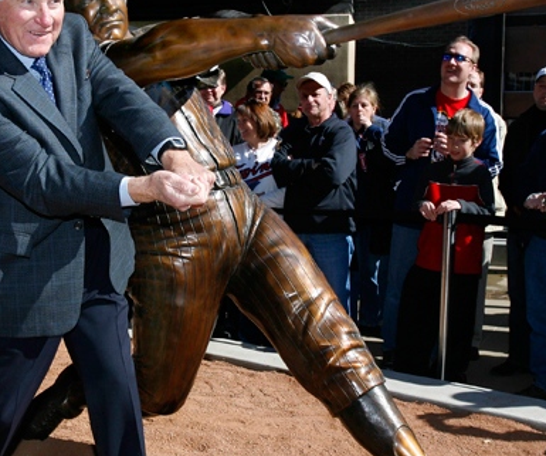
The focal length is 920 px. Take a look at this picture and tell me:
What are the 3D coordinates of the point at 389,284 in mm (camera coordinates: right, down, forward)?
(770, 376, 6106)

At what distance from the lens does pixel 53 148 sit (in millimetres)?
2692

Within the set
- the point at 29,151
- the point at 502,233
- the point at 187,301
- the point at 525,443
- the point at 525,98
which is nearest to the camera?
the point at 29,151

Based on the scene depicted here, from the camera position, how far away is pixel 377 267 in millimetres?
7333

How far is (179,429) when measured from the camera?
4.55 m

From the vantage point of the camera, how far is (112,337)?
289cm

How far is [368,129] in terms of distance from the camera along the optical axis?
698 centimetres

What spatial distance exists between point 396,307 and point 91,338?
349cm

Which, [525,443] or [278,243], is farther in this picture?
[525,443]

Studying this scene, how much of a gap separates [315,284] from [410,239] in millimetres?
2610

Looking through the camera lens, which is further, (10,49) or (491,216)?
(491,216)

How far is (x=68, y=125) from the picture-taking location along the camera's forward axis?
2.81 meters

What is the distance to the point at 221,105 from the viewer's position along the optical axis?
25.9ft

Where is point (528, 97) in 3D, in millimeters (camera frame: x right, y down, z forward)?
(6840, -3490, 24922)

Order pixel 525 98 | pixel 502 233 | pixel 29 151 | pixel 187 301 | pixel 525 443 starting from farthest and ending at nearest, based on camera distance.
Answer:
pixel 525 98
pixel 502 233
pixel 525 443
pixel 187 301
pixel 29 151

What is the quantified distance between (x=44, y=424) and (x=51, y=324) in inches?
61.7

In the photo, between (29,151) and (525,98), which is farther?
(525,98)

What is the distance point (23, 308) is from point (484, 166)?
372 centimetres

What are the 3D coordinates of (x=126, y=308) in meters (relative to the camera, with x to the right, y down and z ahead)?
(-0.49, 0.27, 3.09)

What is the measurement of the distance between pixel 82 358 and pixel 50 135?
0.70 m

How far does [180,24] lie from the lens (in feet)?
10.6

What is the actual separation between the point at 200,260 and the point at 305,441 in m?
1.42

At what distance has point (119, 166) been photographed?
3.43 m
